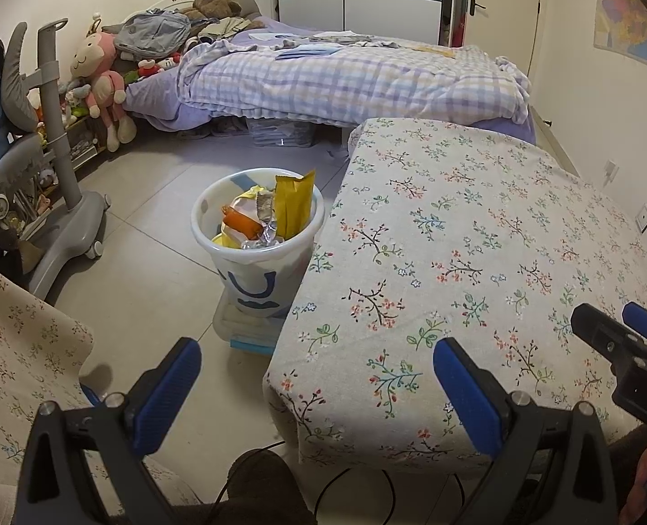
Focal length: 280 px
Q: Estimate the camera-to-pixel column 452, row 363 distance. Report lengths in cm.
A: 9.1 centimeters
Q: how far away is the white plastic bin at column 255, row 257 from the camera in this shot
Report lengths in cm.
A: 31.7 centimeters
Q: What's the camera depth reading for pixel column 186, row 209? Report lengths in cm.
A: 84.3 centimeters
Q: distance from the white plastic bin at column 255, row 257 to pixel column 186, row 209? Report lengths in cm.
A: 66.9 centimeters
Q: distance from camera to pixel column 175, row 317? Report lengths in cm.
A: 59.1 centimeters
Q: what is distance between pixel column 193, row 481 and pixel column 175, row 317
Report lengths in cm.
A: 38.1 centimeters
